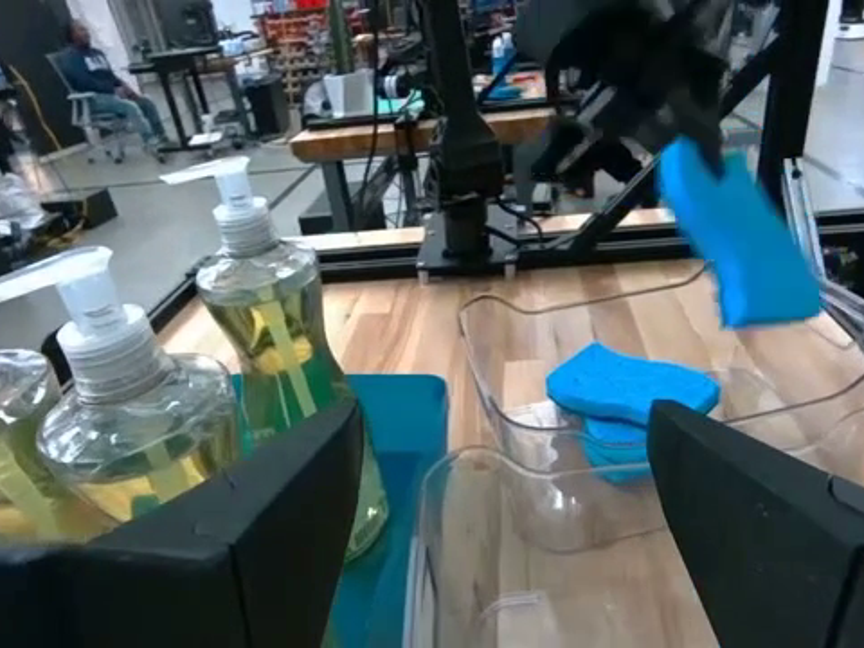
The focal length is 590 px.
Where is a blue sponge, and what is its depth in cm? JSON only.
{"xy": [733, 227], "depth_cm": 31.8}
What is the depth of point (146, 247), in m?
3.628
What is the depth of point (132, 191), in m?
4.918
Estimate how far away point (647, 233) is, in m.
0.749
